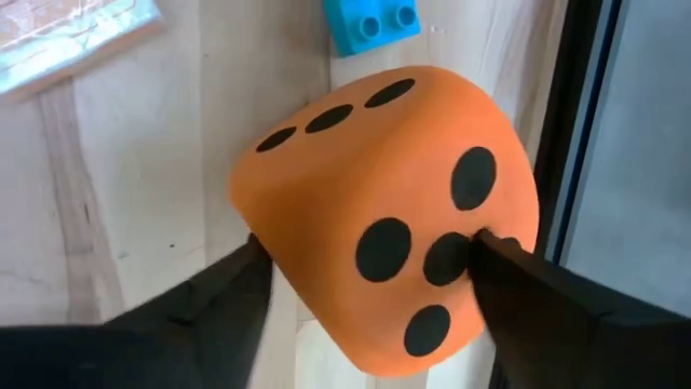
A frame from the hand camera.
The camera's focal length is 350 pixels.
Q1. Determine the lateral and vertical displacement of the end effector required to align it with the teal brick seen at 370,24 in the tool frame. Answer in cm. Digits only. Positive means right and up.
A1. (-0.1, 6.7)

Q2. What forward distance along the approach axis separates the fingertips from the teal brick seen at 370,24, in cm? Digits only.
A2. 3.9

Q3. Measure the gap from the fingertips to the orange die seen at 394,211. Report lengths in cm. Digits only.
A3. 2.9

